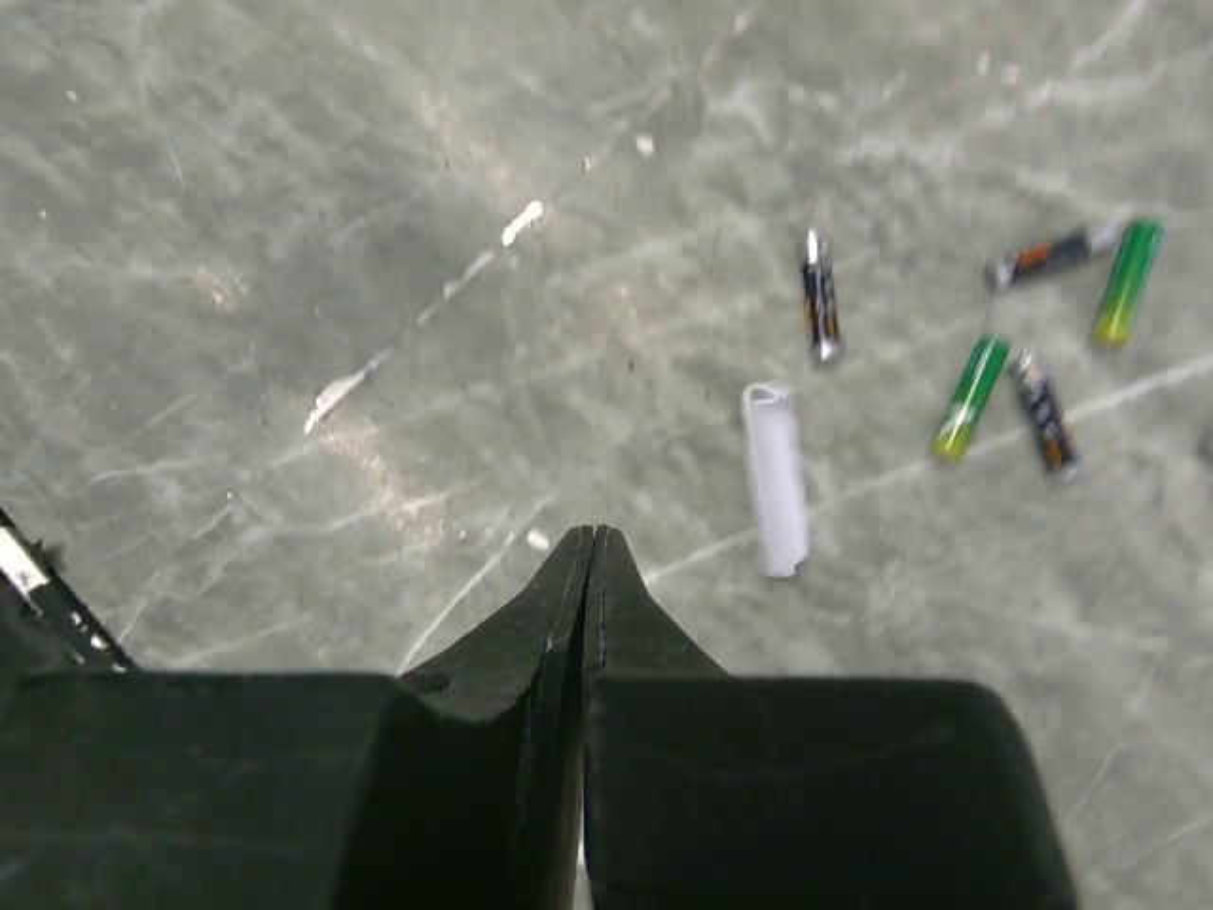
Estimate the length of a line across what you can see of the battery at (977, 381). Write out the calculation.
Actual size ≈ 4.5 cm
Opposite edges: (942, 460), (998, 336)
Apparent size = √((998 - 942)² + (460 - 336)²) = 136 px
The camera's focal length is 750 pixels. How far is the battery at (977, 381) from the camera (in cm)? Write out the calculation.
Distance from the camera = focal length × actual size / apparent size = 750 × 4.5 / 136 = 24.8 cm
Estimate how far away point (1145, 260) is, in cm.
24.6
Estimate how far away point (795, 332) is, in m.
0.257
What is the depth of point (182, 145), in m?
0.267
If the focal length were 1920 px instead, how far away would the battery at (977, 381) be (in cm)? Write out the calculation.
Distance from the camera = focal length × actual size / apparent size = 1920 × 4.5 / 136 = 63.5 cm
